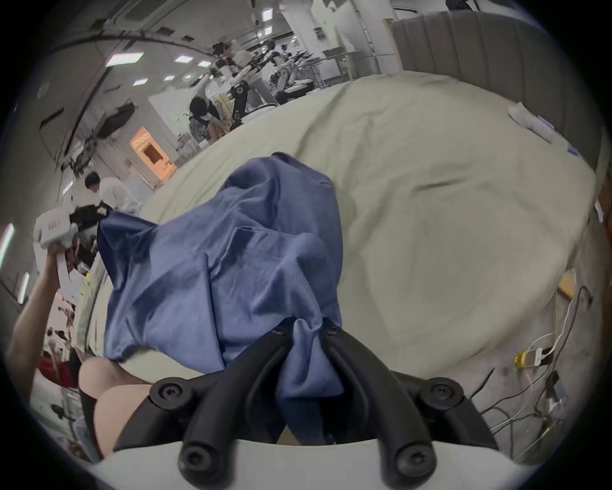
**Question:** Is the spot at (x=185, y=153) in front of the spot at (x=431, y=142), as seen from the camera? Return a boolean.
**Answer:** False

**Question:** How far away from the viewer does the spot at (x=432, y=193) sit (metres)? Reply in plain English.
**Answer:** The depth of the spot at (x=432, y=193) is 0.134m.

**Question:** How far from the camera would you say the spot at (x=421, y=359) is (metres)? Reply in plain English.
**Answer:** Measured from the camera, the spot at (x=421, y=359) is 0.076m away.

